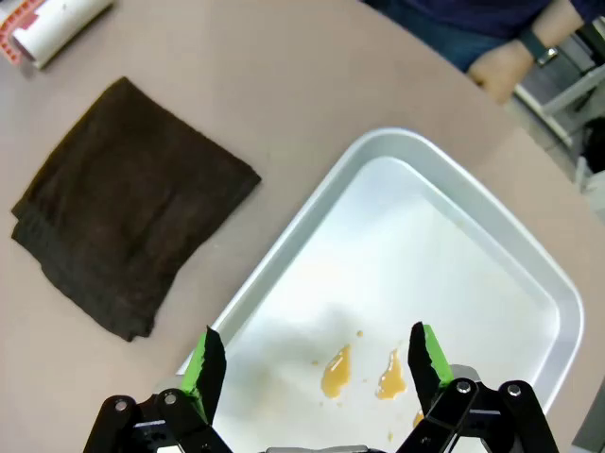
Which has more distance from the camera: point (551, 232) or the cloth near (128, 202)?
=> Point (551, 232)
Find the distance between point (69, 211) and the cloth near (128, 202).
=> 53 mm
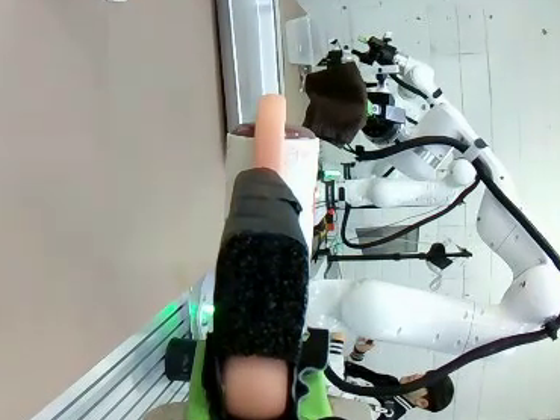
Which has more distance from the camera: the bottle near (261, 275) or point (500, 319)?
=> Point (500, 319)
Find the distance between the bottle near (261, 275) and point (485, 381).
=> 4363 mm
